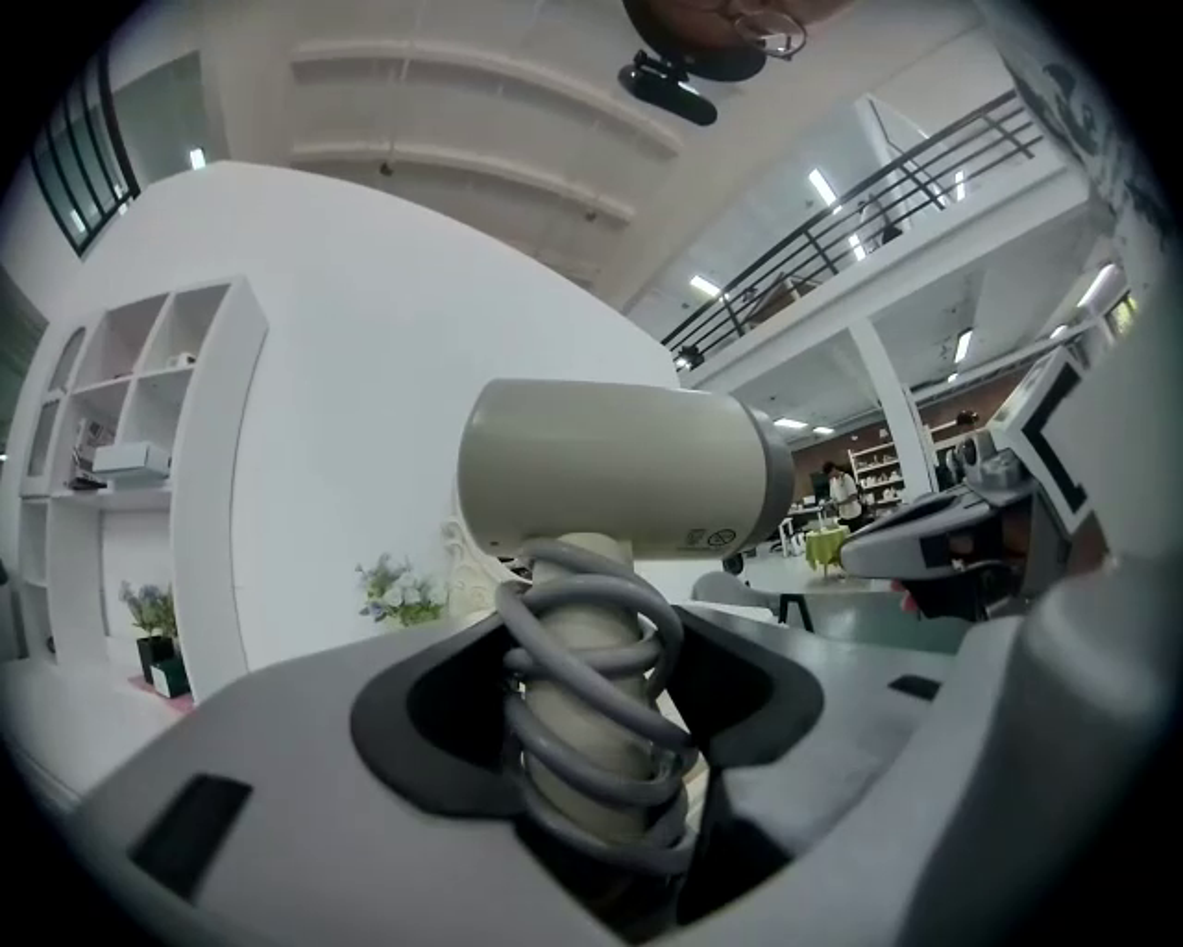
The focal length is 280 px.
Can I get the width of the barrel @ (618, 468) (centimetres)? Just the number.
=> 5.9
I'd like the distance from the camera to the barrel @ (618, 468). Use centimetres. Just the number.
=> 9.4
